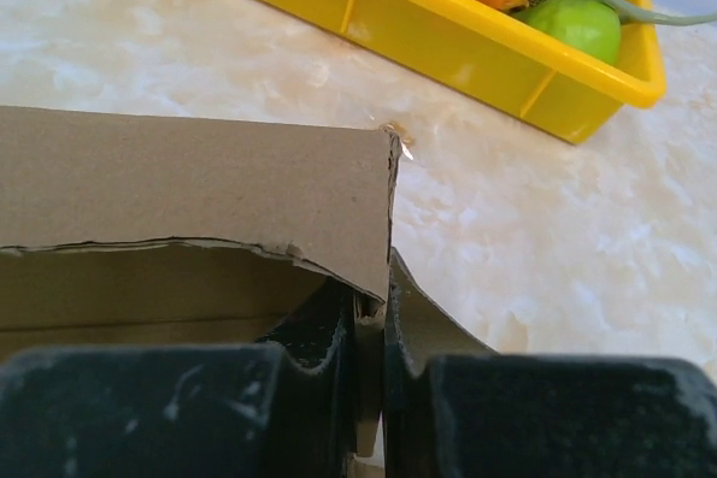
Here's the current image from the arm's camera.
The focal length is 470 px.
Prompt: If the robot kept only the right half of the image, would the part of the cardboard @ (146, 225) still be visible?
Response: No.

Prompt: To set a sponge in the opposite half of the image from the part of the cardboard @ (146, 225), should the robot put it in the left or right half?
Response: Right.

